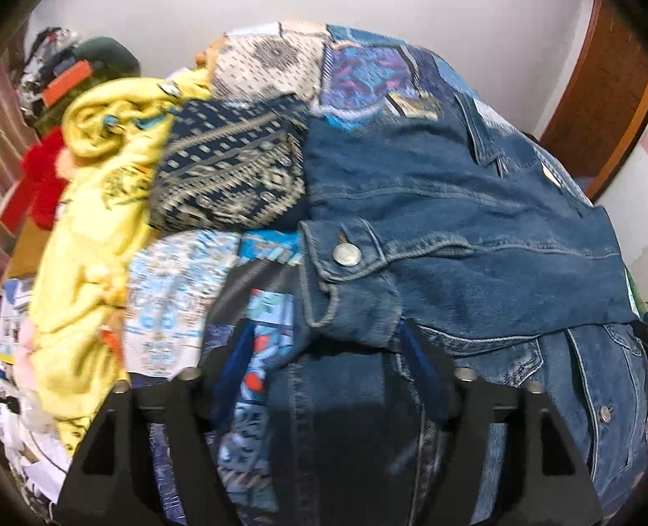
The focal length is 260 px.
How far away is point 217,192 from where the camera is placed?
9.26 inches

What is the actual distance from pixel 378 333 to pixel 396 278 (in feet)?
0.13

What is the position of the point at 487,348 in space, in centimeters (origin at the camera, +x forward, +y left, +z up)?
(13.4, -10.4, -5.5)

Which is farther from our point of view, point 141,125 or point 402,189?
point 141,125

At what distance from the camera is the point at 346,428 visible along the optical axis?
0.12m

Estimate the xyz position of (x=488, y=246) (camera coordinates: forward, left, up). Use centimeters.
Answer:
(16.9, -12.6, 1.2)

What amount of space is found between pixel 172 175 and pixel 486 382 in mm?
295

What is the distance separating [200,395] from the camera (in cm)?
6.5

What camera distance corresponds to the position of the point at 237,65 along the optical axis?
0.37 meters

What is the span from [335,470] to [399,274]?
0.13 m

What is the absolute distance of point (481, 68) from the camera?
1.07 meters

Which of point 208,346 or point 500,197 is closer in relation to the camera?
point 208,346

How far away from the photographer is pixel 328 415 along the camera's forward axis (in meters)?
0.13

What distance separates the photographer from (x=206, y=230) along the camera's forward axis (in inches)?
9.39

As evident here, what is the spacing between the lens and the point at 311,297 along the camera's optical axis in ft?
0.50

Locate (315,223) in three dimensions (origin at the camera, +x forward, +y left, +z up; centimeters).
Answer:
(18.2, 0.6, 2.8)

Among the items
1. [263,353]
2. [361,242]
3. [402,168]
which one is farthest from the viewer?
[402,168]

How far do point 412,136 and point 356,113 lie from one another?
0.494ft

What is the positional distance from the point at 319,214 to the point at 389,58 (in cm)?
49.5

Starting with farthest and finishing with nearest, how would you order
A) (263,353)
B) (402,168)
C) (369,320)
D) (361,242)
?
1. (402,168)
2. (263,353)
3. (361,242)
4. (369,320)

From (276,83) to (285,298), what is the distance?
1.412ft

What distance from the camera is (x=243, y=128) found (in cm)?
29.3

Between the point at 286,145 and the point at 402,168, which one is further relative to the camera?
the point at 286,145
